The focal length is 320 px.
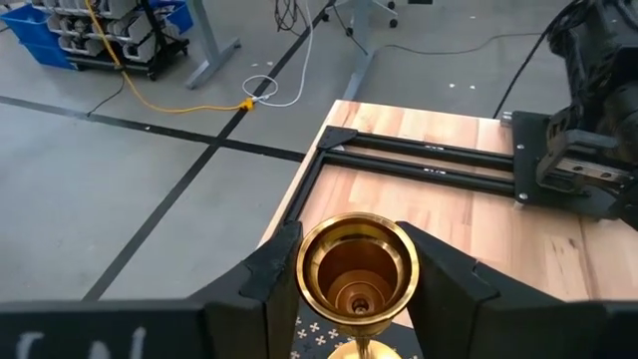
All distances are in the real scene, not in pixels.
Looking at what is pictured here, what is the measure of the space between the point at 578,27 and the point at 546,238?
320 mm

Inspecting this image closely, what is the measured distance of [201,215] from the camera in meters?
1.599

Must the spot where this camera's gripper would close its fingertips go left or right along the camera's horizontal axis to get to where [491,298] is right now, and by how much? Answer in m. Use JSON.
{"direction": "right", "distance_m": 0.021}

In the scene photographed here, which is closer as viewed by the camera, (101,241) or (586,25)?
(586,25)

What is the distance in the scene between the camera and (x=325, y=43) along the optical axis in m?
2.693

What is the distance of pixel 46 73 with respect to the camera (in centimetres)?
277.1

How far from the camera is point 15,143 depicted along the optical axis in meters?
2.150

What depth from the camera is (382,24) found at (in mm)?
2835

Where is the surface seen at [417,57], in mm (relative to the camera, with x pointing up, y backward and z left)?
(943, -2425, -720)

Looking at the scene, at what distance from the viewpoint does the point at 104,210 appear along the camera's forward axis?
1682mm

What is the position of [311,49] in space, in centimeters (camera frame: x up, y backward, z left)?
(109.6, -265.1, 8.4)

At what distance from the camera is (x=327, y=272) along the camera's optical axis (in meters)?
0.093

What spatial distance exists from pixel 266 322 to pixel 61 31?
3.326 m

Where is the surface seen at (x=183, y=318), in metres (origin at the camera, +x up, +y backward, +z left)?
(-0.014, -0.034, 0.015)

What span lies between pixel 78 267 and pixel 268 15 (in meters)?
2.686

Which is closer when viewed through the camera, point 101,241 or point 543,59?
point 101,241

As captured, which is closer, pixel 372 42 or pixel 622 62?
pixel 622 62

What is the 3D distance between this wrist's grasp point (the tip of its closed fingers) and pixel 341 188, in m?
0.422

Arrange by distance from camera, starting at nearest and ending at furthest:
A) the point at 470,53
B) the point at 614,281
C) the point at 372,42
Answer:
1. the point at 614,281
2. the point at 470,53
3. the point at 372,42

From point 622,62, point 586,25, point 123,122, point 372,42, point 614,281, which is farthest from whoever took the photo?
point 372,42

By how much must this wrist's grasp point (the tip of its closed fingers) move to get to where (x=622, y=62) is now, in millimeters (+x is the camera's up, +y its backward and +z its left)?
(138, -208, -289)

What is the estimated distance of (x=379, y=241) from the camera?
92mm

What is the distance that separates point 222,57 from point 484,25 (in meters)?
2.188

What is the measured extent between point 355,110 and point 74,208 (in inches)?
69.46

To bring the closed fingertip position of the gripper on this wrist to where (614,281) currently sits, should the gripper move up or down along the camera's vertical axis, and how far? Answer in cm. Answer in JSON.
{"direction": "down", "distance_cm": 10.3}

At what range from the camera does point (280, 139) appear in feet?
6.358

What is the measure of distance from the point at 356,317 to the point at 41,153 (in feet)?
8.822
